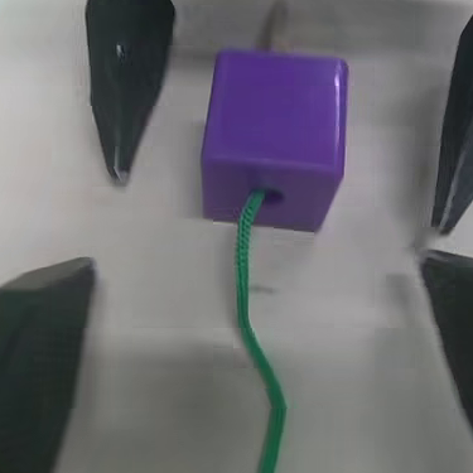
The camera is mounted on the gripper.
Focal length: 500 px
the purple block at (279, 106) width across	1.1 inches
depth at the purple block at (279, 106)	4.0 inches
